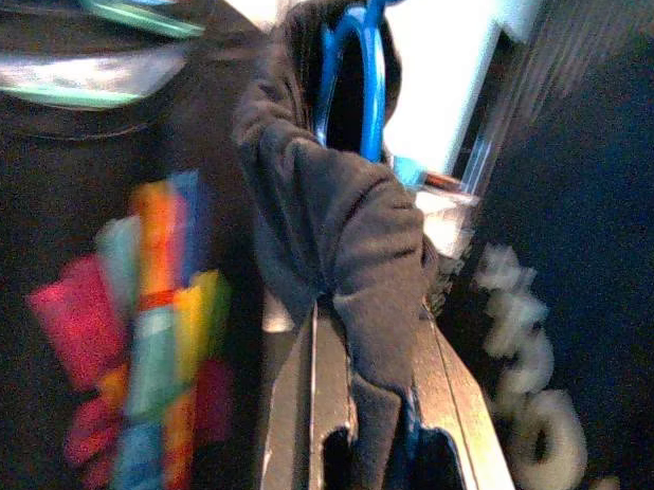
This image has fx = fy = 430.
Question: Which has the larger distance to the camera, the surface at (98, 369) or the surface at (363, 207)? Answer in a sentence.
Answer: As for the surface at (98, 369) and the surface at (363, 207), the farther away is the surface at (98, 369).

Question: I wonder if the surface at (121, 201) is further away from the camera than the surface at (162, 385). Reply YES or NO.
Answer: NO.

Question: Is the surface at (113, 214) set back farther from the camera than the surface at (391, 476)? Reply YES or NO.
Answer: YES.

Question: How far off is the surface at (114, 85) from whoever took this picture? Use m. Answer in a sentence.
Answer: Seen from the camera, the surface at (114, 85) lies at a depth of 0.282 meters.

